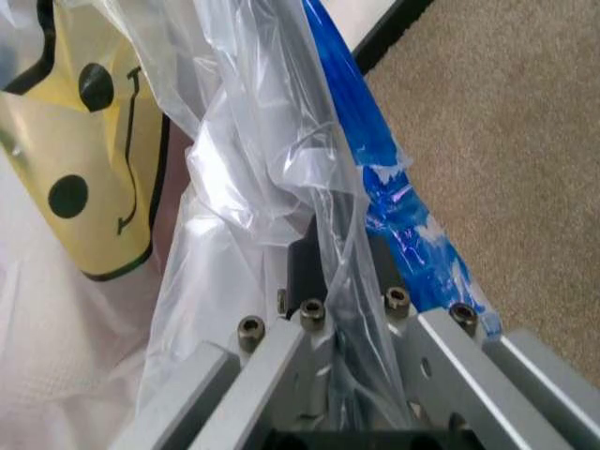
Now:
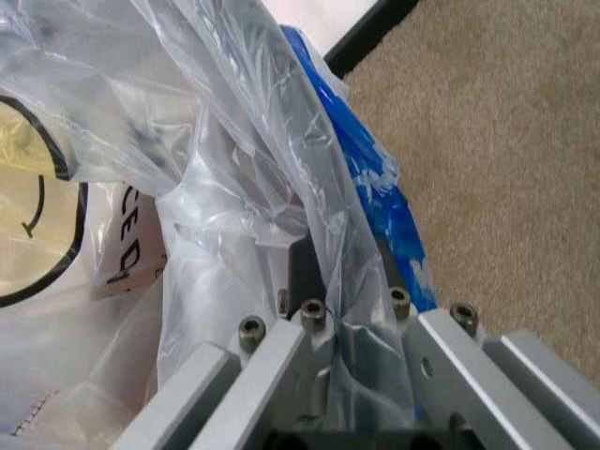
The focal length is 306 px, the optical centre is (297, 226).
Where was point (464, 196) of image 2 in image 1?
[437, 214]
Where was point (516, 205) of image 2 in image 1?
[481, 218]
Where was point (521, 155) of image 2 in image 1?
[483, 174]
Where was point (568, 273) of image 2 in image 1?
[527, 273]
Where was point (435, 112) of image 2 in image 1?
[409, 142]
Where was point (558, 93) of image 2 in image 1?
[509, 119]
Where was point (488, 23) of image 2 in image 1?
[449, 63]
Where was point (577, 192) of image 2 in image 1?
[529, 203]
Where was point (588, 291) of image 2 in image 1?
[543, 287]
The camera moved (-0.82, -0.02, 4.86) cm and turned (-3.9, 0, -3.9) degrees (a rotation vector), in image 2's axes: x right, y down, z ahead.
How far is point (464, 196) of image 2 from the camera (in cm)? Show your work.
Same point in image 1: (437, 214)
Lens distortion: small, but non-square pixels can throw off triangulation
Depth by eye ≈ 37.0 cm
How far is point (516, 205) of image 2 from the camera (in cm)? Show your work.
Same point in image 1: (481, 218)
Lens distortion: small
Without the rotation = (481, 218) rotated by (3.9, 0, 3.9) degrees = (482, 210)
Disparity in x = 482 − 516 = -34 px
Pixels from centre = 482 − 297 = 185 px
Depth = (focal length × move right − pixels from centre × move ahead) / disparity = (306 × (-0.82) − 185 × 4.86) / (-34) = (-250.92 − 899.1) / (-34) = -1150.02 / (-34) = 33.8 cm
